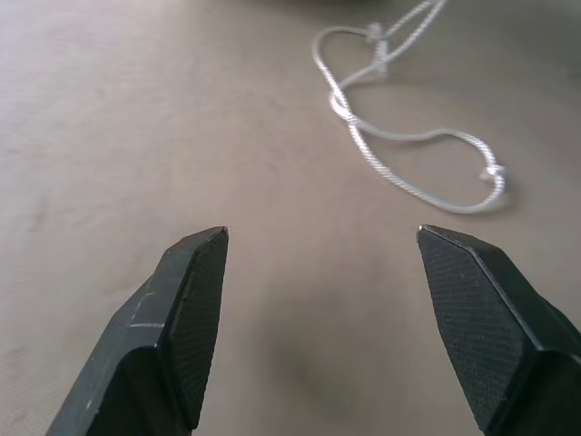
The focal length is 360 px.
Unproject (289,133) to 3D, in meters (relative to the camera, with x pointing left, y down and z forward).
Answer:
(0.001, -0.041, 0.165)

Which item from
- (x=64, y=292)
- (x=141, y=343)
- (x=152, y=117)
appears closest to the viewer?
(x=141, y=343)

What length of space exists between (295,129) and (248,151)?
2.7cm

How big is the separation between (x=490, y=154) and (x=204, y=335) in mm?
164

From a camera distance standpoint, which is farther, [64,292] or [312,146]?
[312,146]

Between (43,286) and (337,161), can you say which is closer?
(43,286)

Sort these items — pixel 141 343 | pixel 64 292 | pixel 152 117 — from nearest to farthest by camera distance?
pixel 141 343
pixel 64 292
pixel 152 117

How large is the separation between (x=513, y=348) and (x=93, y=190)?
0.134m

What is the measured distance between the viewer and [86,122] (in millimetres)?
148

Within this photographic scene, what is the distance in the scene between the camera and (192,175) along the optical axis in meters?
0.142

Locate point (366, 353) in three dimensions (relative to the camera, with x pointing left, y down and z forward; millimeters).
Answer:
(-22, 38, 104)

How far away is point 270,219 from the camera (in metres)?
0.137

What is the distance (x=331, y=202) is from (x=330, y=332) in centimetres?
5.7

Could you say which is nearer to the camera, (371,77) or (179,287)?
(179,287)

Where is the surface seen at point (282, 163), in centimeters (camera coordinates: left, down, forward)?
(0.4, -2.5, 15.4)

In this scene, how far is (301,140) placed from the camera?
0.537 ft

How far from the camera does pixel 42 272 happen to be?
11.2cm

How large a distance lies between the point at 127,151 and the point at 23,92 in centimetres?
5.6

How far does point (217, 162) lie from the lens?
14.8cm

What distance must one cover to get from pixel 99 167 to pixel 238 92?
74 mm

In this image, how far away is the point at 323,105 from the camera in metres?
0.179

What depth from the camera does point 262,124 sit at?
0.541 ft

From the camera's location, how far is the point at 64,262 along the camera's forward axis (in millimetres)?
114
